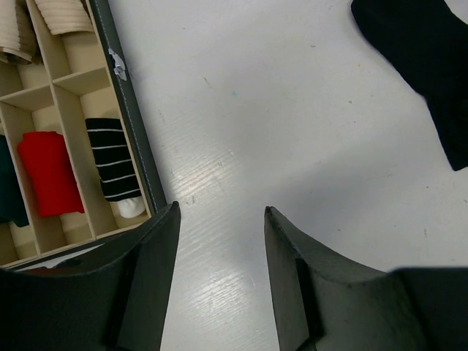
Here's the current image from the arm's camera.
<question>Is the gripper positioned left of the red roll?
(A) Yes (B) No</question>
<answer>B</answer>
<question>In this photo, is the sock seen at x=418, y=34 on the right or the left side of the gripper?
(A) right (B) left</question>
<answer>A</answer>
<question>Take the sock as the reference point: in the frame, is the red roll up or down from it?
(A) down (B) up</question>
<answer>A</answer>
